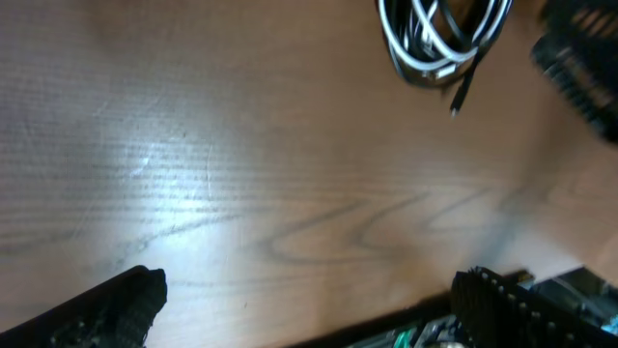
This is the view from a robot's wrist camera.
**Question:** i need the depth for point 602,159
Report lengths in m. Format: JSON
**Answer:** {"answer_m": 0.494}

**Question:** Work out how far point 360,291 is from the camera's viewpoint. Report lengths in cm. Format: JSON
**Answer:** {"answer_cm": 37.3}

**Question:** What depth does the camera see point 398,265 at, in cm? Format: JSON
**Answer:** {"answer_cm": 38.0}

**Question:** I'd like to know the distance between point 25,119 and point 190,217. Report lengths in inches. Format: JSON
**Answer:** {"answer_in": 4.2}

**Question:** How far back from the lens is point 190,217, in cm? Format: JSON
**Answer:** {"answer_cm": 22.2}

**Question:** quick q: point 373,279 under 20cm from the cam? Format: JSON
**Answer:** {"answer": false}

